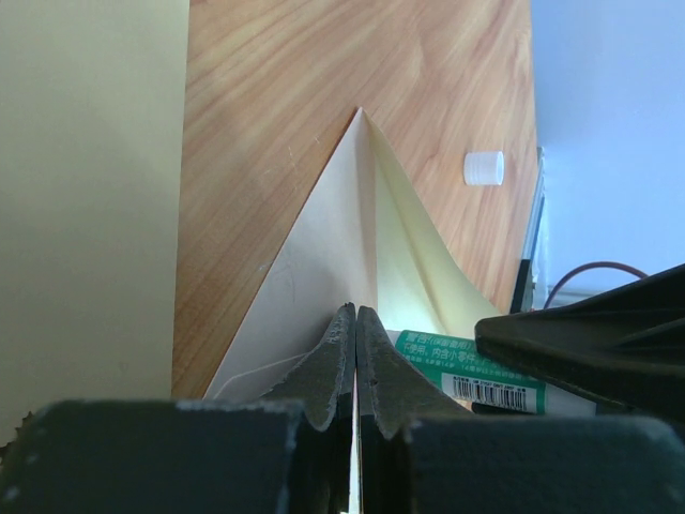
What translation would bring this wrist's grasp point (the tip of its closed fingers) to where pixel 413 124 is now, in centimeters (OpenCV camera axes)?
(2.7, -7.7, 5.2)

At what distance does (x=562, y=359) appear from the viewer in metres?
0.115

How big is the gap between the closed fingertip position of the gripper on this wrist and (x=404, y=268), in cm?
5.6

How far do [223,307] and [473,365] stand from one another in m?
0.076

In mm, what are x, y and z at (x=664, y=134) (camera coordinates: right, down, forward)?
(414, -158, 575)

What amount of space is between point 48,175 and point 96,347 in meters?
0.028

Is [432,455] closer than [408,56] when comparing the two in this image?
Yes

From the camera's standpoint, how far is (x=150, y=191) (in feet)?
0.278

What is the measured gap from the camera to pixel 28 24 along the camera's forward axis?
0.066 m

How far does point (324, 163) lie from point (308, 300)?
41 millimetres

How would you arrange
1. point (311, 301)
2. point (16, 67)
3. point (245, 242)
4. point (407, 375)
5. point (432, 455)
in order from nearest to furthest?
point (432, 455)
point (16, 67)
point (407, 375)
point (245, 242)
point (311, 301)

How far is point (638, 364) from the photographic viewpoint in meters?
0.102

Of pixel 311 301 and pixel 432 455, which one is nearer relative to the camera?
pixel 432 455

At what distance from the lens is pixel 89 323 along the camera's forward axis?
76mm

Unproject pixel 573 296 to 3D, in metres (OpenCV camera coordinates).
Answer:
(0.381, 0.065, 0.747)

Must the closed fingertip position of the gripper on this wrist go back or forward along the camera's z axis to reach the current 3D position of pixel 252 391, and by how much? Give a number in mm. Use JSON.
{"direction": "back", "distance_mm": 34}

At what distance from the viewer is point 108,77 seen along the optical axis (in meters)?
0.077

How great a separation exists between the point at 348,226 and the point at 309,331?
0.038m

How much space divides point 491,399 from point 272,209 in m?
0.083

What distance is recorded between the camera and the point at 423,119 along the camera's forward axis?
8.35 inches

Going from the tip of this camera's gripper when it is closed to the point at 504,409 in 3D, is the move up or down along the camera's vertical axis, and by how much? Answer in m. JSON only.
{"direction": "down", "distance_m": 0.026}

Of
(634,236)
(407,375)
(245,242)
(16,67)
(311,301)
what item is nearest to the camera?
(16,67)

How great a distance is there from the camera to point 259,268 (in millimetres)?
116

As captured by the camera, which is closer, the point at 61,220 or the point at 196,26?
the point at 61,220

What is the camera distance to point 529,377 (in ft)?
0.417

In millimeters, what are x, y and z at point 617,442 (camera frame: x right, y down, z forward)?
(20, 13, 32)

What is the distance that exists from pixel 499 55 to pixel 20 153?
35.8cm
